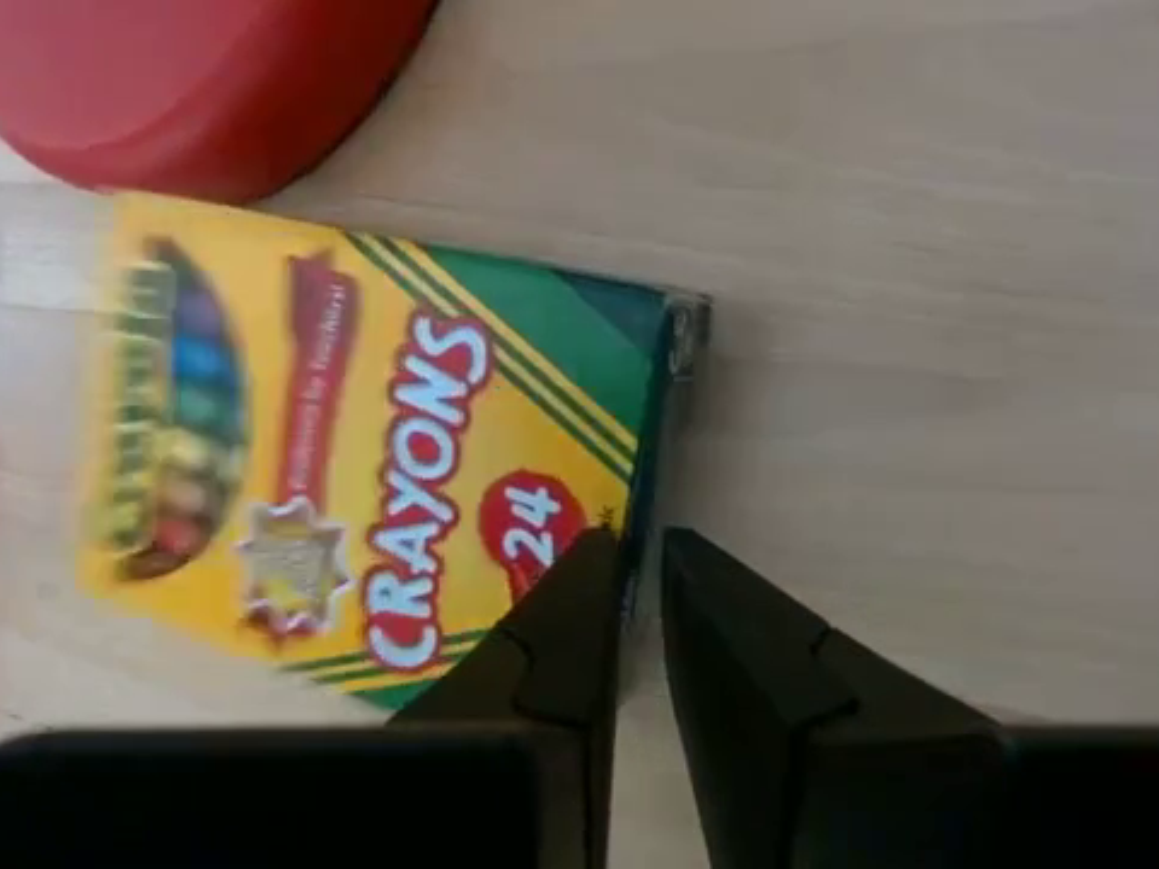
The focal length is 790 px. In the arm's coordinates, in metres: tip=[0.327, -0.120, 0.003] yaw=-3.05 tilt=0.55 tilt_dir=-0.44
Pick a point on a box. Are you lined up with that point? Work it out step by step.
Box: at (375, 397)
Going straight down, the gripper lands at: (699, 533)
Error right in the picture ≈ -0.035 m
Error up in the picture ≈ 0.022 m
Picture right, in the arm's axes = (cos(yaw), sin(yaw)) = (cos(-3.05), sin(-3.05)) = (-0.996, -0.091)
Picture up, in the arm's axes = (-sin(yaw), cos(yaw)) = (0.091, -0.996)
Move = error right * picture right + error up * picture up = -0.035 * (-0.996, -0.091) + 0.022 * (0.091, -0.996) = (0.037, -0.019) m
Goal = tip + move = (0.327, -0.120) + (0.037, -0.019) = (0.364, -0.139) m
Length of the move = sqrt(0.037^2 + (-0.019)^2) = 0.042 m
Lined up (within 0.02 m)? 0.042 >= 0.02, so no
